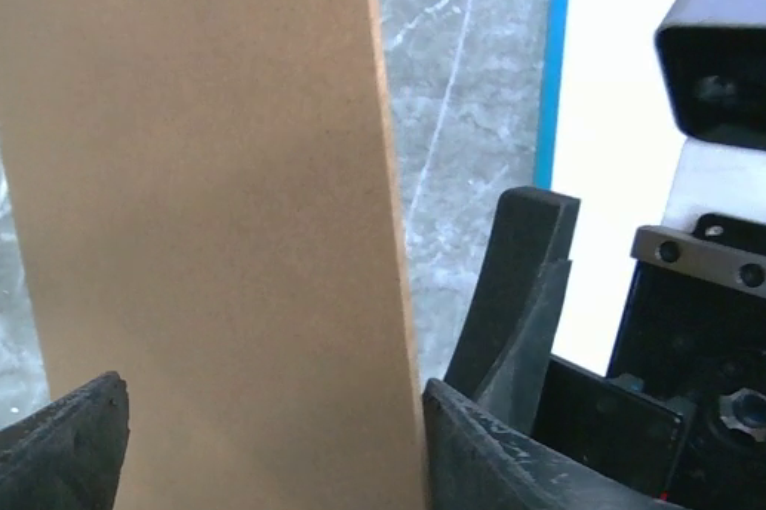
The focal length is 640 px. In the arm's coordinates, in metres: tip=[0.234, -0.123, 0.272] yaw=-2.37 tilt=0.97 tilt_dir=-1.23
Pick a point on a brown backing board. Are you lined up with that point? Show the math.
Brown backing board: pixel (249, 377)
Going straight down, the gripper lands at: (246, 379)
Gap right in the image ≈ 0.004 m
Gap up in the image ≈ -0.001 m
Image right, in the arm's axes = (cos(yaw), sin(yaw)) = (cos(-2.37), sin(-2.37)) = (-0.717, -0.697)
Image up, in the arm's axes = (-sin(yaw), cos(yaw)) = (0.697, -0.717)
Move = gap right · image right + gap up · image up = 0.004 · (-0.717, -0.697) + (-0.001) · (0.697, -0.717) = (-0.004, -0.002) m
Target = tip + move = (0.234, -0.123) + (-0.004, -0.002) = (0.230, -0.125) m
Distance to move = √((-0.004)² + (-0.002)²) = 0.004 m
Lined up (within 0.02 m)? 0.004 < 0.02, so yes
